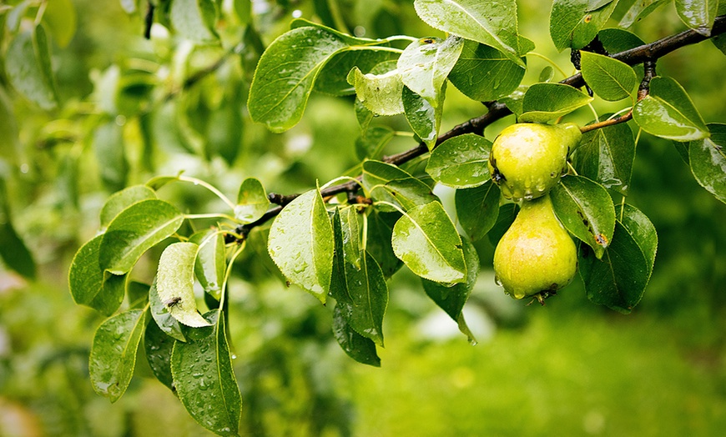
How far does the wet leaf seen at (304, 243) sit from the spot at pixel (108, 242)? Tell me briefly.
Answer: Straight line: 0.144 meters.
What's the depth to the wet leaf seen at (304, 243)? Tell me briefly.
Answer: Estimated at 0.472 meters.
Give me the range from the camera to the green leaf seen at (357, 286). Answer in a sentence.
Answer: It's roughly 0.512 meters from the lens.
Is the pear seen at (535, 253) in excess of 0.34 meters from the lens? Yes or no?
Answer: Yes.
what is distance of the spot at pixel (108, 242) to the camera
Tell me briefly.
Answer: Looks like 0.540 meters.
